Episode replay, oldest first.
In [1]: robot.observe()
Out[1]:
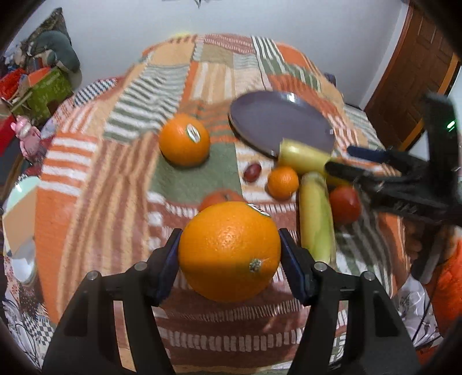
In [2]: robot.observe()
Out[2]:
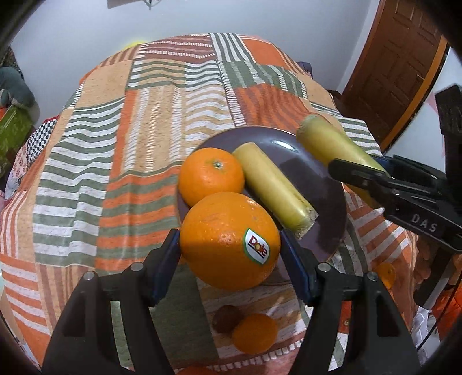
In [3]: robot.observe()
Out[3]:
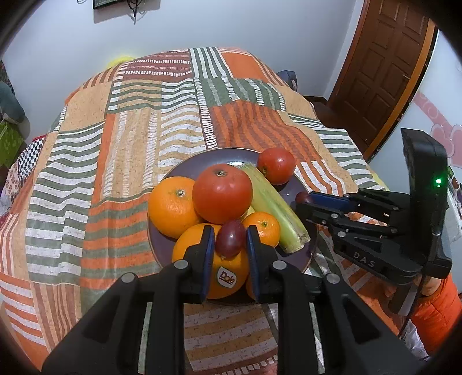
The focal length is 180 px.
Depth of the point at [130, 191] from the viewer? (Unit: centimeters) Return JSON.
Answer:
{"value_cm": 20.7}
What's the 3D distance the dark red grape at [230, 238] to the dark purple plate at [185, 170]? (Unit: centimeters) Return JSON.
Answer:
{"value_cm": 13.4}
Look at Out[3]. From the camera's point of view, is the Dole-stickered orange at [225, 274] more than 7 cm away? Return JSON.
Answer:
{"value": true}
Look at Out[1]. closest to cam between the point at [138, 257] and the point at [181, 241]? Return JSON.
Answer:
{"value": "point at [181, 241]"}
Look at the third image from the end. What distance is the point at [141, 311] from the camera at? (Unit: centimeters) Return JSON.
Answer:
{"value_cm": 4.5}
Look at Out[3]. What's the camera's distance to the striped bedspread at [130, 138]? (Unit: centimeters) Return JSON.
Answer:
{"value_cm": 24.8}
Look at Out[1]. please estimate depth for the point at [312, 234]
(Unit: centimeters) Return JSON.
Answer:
{"value_cm": 14.9}
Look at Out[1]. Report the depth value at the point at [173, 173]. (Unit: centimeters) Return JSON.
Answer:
{"value_cm": 21.1}
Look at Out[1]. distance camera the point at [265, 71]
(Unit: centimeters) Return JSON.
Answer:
{"value_cm": 42.1}
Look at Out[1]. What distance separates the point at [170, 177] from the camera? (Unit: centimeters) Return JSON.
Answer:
{"value_cm": 20.4}
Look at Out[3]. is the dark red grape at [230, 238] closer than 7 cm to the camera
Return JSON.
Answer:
{"value": false}
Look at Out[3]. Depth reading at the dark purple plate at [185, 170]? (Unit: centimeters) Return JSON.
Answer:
{"value_cm": 21.9}
